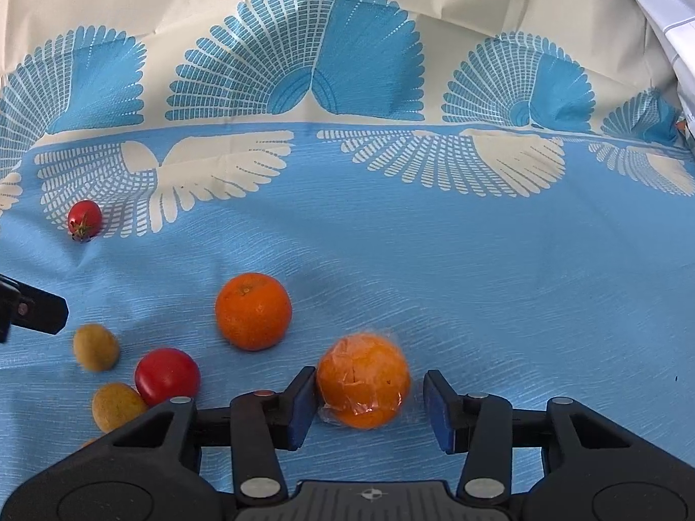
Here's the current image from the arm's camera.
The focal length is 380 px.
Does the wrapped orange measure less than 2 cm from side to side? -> no
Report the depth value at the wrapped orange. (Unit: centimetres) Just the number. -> 12.3
